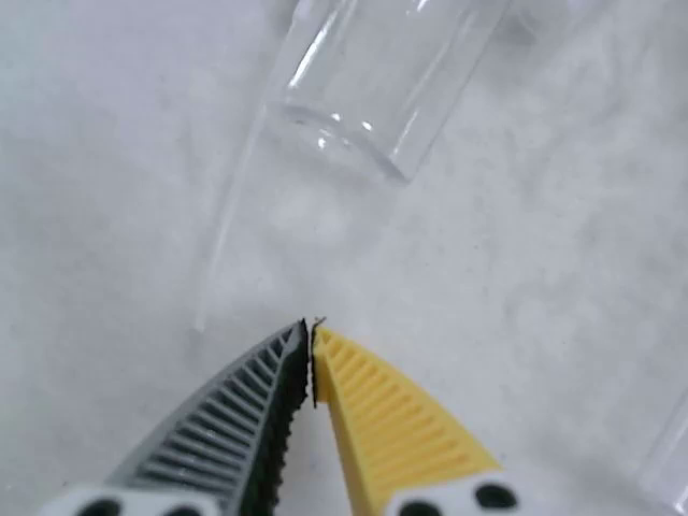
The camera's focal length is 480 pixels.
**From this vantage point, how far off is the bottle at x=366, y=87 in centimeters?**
15.1

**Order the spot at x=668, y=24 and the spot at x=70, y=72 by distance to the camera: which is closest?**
spot at x=668, y=24

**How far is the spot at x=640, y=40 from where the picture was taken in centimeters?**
14.2

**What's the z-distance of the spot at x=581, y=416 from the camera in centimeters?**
13.6

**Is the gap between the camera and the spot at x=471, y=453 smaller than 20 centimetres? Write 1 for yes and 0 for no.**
1

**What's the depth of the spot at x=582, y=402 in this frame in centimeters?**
13.6

